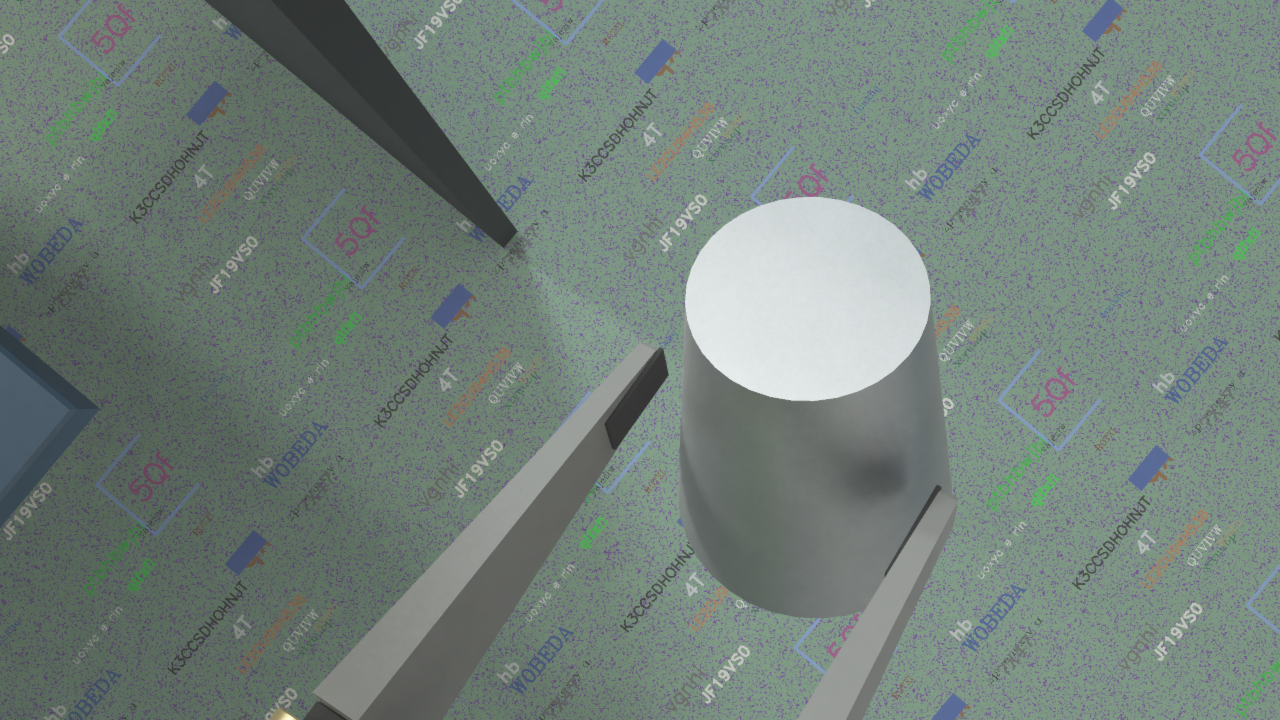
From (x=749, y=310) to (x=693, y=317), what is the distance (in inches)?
0.47

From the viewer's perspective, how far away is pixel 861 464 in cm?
30.3

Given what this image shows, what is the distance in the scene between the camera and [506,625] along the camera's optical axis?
1.225 metres

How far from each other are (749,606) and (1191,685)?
39.9 cm

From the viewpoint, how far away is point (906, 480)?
31.9 centimetres

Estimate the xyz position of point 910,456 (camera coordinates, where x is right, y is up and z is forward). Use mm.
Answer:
(62, -22, 313)

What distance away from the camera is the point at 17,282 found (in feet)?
4.044

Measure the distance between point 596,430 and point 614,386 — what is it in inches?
0.47

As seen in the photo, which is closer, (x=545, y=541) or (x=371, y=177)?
(x=545, y=541)

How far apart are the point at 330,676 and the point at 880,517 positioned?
0.130m

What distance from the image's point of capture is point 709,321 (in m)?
0.294

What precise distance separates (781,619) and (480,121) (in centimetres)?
52.1

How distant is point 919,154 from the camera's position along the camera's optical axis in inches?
48.64

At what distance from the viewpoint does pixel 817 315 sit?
0.291m

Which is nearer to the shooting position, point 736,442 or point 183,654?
point 736,442

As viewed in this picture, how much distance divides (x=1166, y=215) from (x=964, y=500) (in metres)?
0.314

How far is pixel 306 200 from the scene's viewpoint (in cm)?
123.4

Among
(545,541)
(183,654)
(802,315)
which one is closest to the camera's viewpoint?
(802,315)

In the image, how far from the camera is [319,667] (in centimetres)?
122.4

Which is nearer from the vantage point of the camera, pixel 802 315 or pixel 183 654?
pixel 802 315

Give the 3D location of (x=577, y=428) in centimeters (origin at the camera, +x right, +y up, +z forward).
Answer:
(-1.5, -1.6, 32.7)

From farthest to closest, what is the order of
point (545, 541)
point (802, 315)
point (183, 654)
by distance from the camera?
point (183, 654) → point (545, 541) → point (802, 315)

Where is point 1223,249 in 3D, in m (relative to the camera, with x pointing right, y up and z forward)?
(0.523, 0.099, 1.233)
